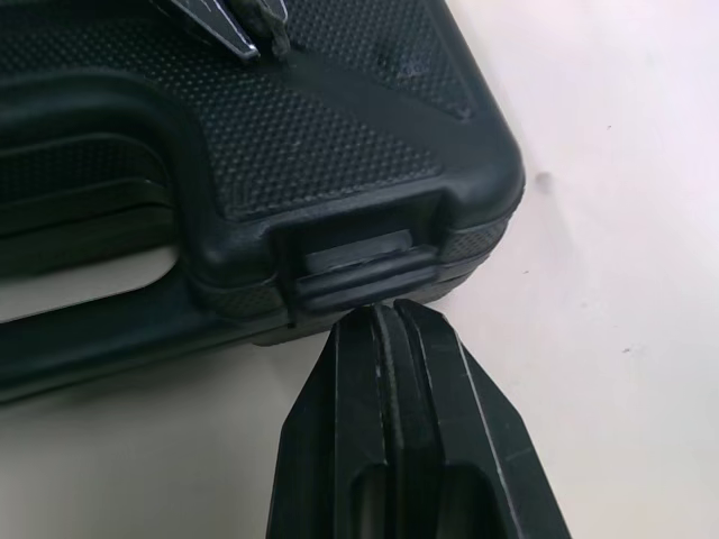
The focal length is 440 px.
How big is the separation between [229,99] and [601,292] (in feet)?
0.406

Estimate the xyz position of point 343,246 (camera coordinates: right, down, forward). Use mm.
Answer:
(-3, -4, 89)

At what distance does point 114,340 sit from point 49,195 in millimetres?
38

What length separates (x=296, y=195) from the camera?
0.265ft

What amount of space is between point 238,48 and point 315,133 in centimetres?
2.3

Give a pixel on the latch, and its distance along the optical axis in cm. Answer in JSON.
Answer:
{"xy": [357, 273], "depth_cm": 9.2}

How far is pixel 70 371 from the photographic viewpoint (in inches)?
3.61

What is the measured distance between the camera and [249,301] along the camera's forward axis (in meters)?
0.087

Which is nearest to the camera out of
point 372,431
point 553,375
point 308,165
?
point 372,431

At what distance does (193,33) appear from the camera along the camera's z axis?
0.091m

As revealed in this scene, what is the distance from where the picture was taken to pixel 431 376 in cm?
6.6

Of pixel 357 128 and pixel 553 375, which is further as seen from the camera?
pixel 553 375

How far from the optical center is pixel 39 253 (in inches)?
4.59

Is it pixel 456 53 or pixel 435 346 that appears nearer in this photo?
pixel 435 346

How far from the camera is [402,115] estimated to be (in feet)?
0.294

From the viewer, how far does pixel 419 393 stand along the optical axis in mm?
65

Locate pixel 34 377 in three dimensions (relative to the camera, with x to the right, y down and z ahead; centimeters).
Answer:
(-6.7, 2.3, 9.1)
